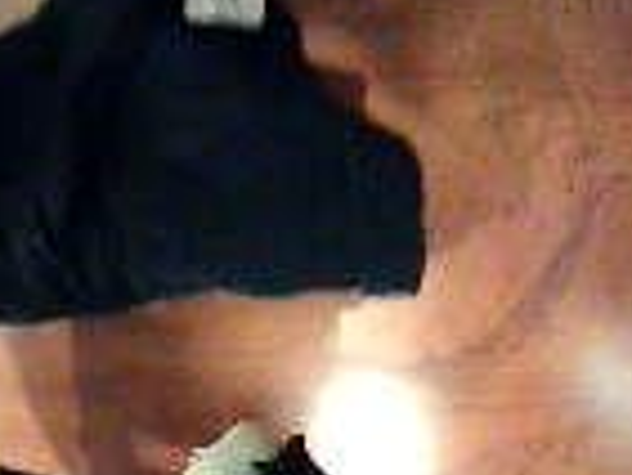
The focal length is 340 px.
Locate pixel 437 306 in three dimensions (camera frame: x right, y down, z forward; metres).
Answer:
(0.074, 0.038, 0.206)

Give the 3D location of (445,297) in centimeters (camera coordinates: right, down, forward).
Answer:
(7.8, 3.2, 20.5)

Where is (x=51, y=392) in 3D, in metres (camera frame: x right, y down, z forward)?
(-0.235, 0.134, 0.219)

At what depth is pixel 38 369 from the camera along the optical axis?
217 mm

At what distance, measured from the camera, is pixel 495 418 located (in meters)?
0.211

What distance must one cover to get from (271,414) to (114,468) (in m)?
0.178

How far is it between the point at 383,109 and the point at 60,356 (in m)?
0.300

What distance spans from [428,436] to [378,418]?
1.57 inches

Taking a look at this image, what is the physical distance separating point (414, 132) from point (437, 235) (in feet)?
0.189

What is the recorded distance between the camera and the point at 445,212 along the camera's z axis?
201mm

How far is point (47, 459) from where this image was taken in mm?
229

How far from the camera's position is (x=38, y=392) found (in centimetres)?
22.0

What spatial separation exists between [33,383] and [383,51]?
0.383 meters

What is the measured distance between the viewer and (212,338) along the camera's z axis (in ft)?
0.693

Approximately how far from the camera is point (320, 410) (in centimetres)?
21.4

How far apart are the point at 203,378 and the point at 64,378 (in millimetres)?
138

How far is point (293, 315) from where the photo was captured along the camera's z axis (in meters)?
0.208

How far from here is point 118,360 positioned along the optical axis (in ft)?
0.703

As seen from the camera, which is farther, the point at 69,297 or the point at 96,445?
the point at 96,445
